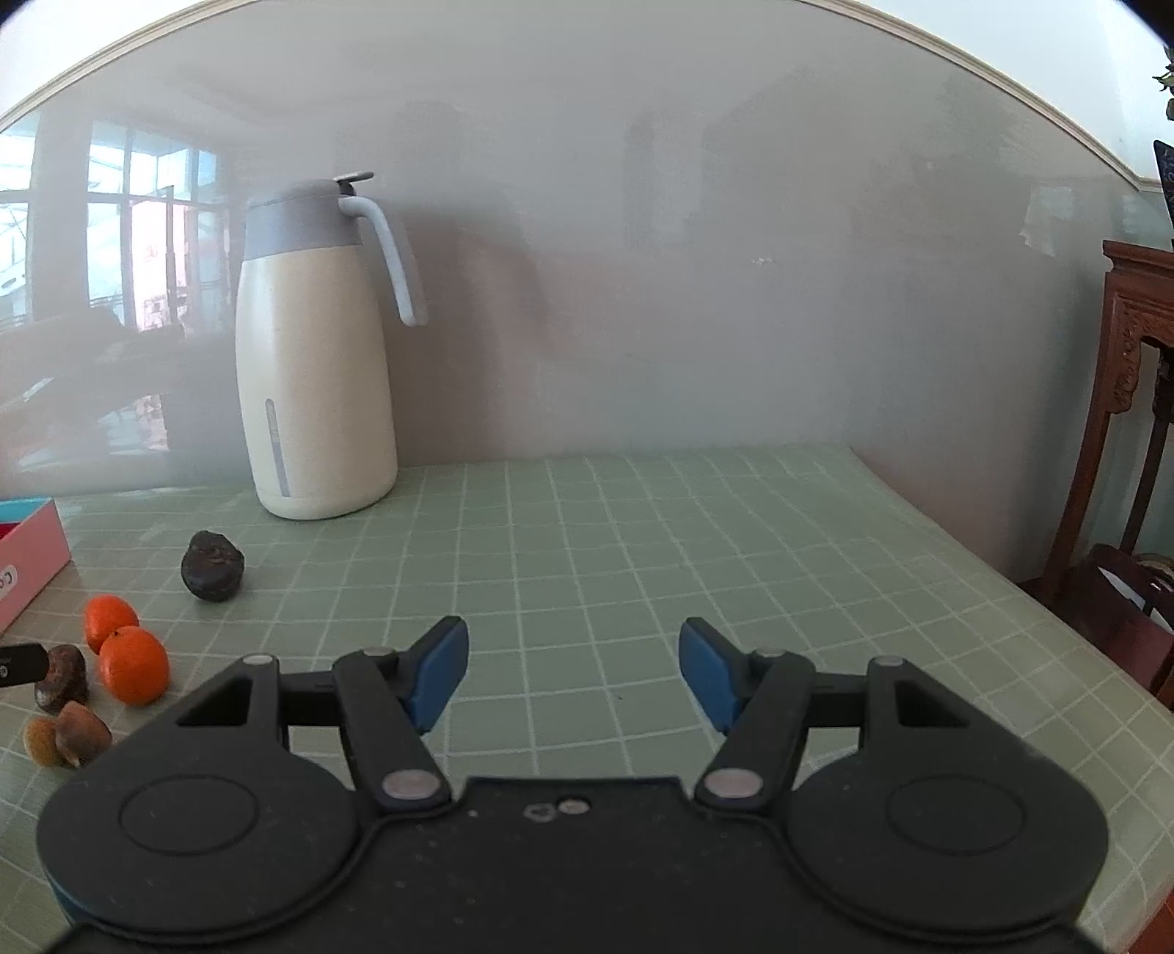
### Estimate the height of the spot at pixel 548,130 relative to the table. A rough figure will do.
0.32 meters

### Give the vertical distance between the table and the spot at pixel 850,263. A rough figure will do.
0.20 meters

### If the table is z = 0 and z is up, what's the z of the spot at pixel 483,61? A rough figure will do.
0.40 meters

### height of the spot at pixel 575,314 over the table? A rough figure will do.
0.13 meters

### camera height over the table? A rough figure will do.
0.18 meters

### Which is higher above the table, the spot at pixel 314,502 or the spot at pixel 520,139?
The spot at pixel 520,139

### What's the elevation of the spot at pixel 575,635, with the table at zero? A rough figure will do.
0.00 meters

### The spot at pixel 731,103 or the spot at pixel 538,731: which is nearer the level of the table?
The spot at pixel 538,731

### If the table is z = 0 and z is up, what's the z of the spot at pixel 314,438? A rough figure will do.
0.07 meters

